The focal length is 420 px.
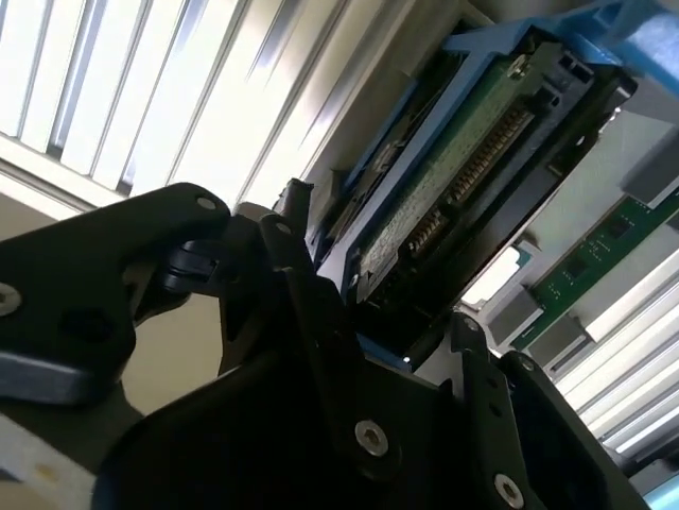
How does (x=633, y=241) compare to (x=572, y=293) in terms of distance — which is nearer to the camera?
(x=633, y=241)

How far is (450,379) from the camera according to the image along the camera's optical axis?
0.097 metres

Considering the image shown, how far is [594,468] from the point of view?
0.085 metres

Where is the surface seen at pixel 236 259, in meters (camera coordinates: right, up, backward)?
(-0.026, -0.002, -0.106)

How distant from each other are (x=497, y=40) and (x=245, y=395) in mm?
109

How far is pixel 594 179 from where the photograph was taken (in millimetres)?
219

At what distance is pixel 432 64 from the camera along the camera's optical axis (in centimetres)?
18.9

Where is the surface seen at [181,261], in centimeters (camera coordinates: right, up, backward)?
(-3.6, -0.2, -9.8)

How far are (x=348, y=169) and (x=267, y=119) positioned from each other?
1.94 inches

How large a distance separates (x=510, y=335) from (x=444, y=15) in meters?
0.175

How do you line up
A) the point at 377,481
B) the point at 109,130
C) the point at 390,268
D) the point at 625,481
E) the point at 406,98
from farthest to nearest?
the point at 109,130, the point at 406,98, the point at 390,268, the point at 625,481, the point at 377,481

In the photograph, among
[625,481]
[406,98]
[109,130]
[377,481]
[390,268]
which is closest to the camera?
[377,481]

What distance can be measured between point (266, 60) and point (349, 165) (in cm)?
6.5

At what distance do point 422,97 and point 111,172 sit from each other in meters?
0.176

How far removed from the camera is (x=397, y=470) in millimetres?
63

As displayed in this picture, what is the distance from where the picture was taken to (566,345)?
25.1cm

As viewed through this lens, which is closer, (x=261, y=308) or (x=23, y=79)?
(x=261, y=308)

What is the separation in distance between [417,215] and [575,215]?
0.515 ft

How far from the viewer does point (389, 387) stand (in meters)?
0.087

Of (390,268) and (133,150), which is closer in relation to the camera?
(390,268)

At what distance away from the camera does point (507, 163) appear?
102 millimetres

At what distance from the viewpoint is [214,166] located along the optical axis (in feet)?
0.764

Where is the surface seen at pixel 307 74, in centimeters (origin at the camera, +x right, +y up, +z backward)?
(-1.5, 8.8, -20.7)
